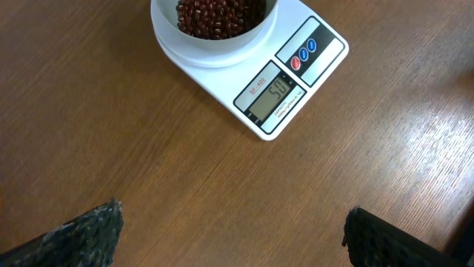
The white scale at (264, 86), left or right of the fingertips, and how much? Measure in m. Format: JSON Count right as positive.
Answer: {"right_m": 0.031}
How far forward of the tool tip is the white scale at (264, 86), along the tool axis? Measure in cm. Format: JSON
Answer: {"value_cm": 19.9}
